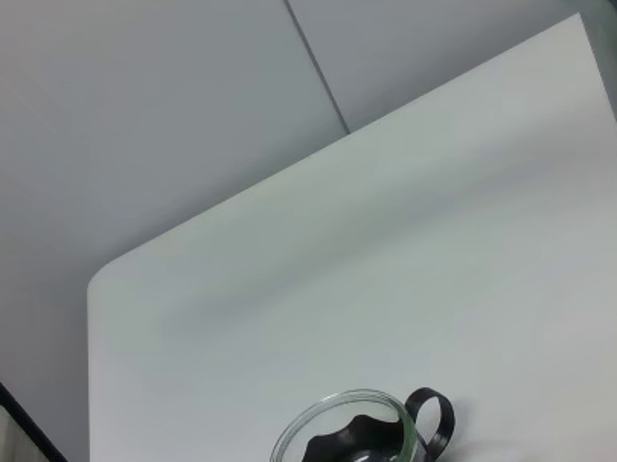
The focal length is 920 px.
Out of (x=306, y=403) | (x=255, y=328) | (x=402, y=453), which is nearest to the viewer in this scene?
(x=402, y=453)

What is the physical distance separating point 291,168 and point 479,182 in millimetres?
196

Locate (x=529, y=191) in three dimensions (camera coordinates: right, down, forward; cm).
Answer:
(14.5, -2.6, 61.8)

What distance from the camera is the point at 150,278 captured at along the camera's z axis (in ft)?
2.46

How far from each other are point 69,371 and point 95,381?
225 mm

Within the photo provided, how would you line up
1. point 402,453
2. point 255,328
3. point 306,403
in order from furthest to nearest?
point 255,328, point 306,403, point 402,453

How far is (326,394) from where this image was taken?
0.55m

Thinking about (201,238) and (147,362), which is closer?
(147,362)

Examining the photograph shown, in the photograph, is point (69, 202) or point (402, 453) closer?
point (402, 453)

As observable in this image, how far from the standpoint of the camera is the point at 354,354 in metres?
0.56

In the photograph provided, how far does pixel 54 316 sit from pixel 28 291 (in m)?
0.04

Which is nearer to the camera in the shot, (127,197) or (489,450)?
(489,450)

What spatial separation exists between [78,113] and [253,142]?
0.502ft

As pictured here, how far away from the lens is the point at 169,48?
757 mm

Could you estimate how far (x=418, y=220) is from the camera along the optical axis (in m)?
0.65

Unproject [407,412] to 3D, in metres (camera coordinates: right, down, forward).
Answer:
(0.049, 0.090, 0.459)

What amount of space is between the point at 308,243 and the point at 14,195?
0.27 meters

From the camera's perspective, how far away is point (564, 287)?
531 millimetres

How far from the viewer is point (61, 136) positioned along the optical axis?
0.77 metres

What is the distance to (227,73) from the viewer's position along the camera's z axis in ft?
2.56

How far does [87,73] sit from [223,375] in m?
0.29

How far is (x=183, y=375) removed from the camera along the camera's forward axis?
0.62 m

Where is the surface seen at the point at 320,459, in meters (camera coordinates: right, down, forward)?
(0.006, 0.115, 0.465)
